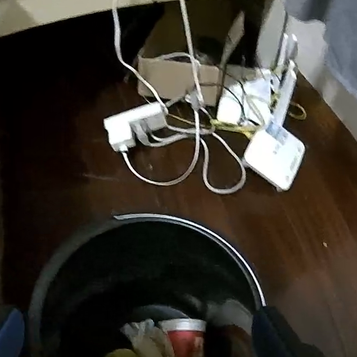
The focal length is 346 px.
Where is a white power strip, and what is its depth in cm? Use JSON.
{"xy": [128, 121], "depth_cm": 72.0}
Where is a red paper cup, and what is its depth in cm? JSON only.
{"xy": [186, 338], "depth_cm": 47.9}
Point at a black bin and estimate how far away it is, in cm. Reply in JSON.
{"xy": [150, 218], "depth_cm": 37.4}
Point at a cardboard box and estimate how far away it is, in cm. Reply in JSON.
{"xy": [178, 68], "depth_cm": 73.7}
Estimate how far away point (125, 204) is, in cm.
67.7
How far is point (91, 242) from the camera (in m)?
0.376
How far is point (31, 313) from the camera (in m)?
0.330
